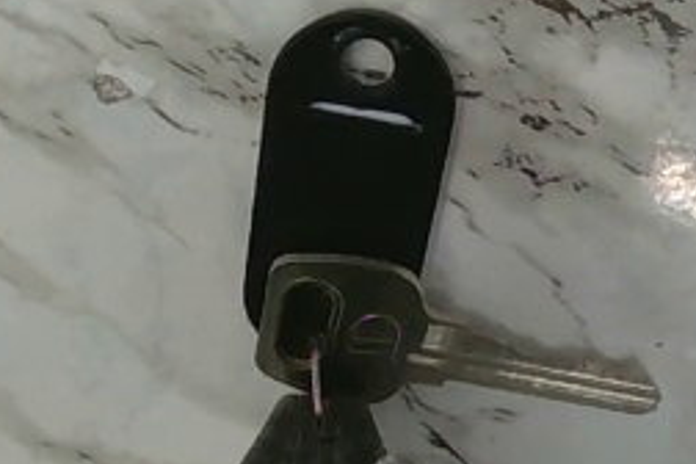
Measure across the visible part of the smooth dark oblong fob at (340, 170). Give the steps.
Actual size: about 2.2 cm
Edge pixels: (261, 161), (442, 183)
Apparent size = sqrt((442 - 261)^2 + (183 - 161)^2) = 182 px
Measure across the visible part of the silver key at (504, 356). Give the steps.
Actual size: about 5.2 cm
Edge pixels: (264, 310), (652, 385)
Apparent size = sqrt((652 - 264)^2 + (385 - 310)^2) = 395 px
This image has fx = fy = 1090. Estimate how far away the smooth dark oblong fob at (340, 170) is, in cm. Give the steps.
Depth = focal length * actual size / apparent size = 1090 * 2.2 / 182 = 13.2 cm
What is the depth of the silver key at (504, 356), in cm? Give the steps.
Depth = focal length * actual size / apparent size = 1090 * 5.2 / 395 = 14.3 cm
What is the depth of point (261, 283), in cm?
13.9
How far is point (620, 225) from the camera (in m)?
0.131
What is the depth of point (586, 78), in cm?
12.3
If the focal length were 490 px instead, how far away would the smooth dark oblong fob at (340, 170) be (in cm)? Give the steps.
Depth = focal length * actual size / apparent size = 490 * 2.2 / 182 = 5.9 cm
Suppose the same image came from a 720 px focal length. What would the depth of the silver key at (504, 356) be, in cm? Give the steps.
Depth = focal length * actual size / apparent size = 720 * 5.2 / 395 = 9.5 cm
